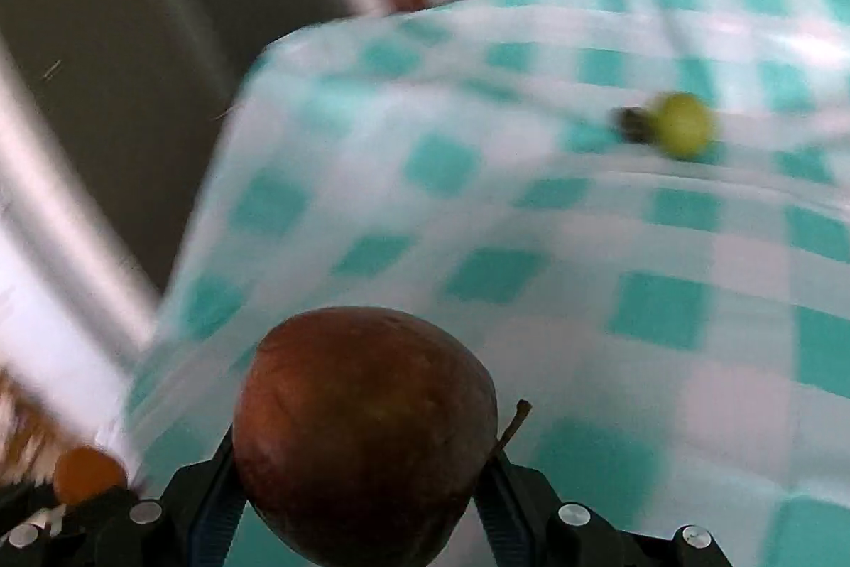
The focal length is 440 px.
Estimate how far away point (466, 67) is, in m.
0.414
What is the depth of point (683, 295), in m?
0.192
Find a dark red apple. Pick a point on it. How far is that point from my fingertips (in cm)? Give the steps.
Where the fingertips would meet: pixel (366, 441), depth ≈ 12.9 cm
Dark red apple: pixel (366, 442), depth ≈ 8.3 cm
Forward = object depth - fingertip depth = 8.3 - 12.9 = -4.6 cm
Right of the fingertips ≈ 0.0 cm
Down from the fingertips ≈ -1.3 cm
Distance = sqrt(forward^2 + right^2 + down^2) = sqrt((-4.6)^2 + 0.0^2 + (-1.3)^2) = 4.8 cm
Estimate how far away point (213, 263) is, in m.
0.378
